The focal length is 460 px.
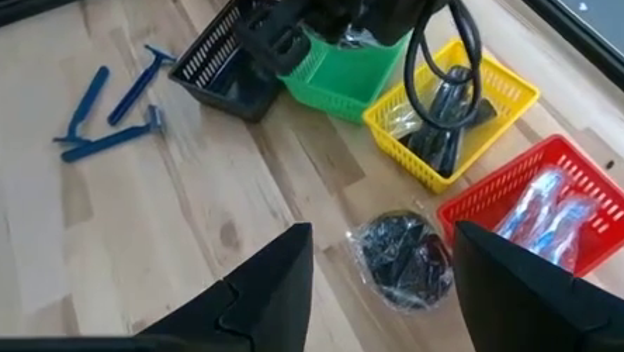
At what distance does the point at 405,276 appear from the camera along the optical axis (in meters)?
0.42

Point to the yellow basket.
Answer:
[451, 117]

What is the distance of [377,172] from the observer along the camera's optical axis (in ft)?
1.59

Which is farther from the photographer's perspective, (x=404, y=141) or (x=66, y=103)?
(x=66, y=103)

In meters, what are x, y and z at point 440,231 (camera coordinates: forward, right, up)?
(0.444, 0.127, -0.055)

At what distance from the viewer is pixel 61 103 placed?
0.57 m

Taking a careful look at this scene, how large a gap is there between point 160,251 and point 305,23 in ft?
0.88

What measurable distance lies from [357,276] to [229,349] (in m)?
0.39

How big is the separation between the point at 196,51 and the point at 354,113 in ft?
0.65

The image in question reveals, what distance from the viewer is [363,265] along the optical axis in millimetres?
432

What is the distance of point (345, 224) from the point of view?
45.9cm

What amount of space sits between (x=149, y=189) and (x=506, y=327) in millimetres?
472

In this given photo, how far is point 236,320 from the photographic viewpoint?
0.06 metres

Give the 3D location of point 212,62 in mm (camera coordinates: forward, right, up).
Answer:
(555, -118, 137)

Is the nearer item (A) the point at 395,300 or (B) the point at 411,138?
(A) the point at 395,300

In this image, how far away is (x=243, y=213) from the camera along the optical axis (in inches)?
18.76

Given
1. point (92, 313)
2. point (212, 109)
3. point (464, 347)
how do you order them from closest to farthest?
1. point (464, 347)
2. point (92, 313)
3. point (212, 109)

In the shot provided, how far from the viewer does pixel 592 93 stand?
1.656ft
